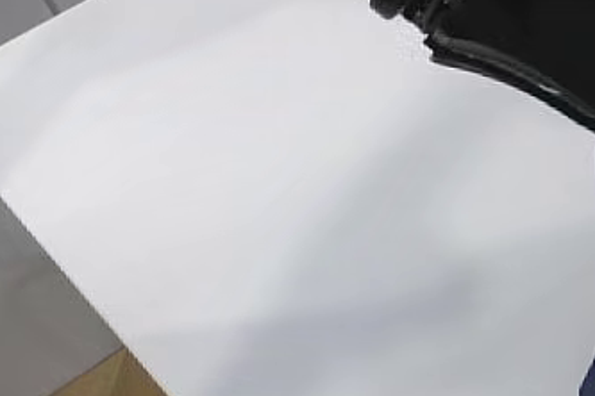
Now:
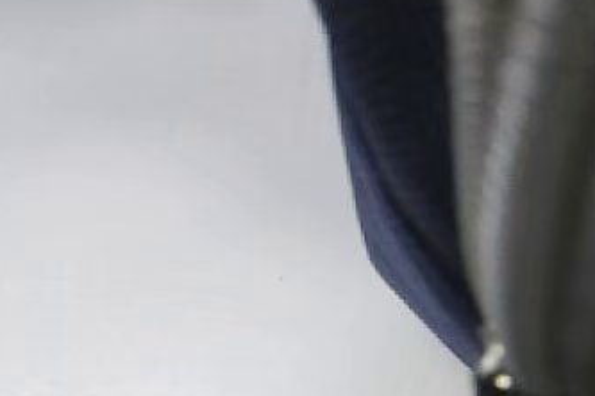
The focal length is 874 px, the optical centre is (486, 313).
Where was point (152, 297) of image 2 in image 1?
out of view
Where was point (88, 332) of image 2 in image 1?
out of view
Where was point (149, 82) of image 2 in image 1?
[421, 365]
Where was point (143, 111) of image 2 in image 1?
[425, 379]
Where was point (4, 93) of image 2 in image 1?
[355, 388]
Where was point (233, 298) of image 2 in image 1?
out of view
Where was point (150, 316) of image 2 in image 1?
out of view
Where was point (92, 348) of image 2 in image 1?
out of view
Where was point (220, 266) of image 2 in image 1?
out of view
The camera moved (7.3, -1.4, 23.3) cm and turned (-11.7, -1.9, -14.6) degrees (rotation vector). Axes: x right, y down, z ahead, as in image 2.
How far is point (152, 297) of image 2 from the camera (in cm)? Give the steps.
In image 1: out of view, so can't triangulate
Depth by eye: about 20.0 cm
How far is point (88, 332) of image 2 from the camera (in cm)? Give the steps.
In image 1: out of view, so can't triangulate
Depth by eye: about 19.6 cm
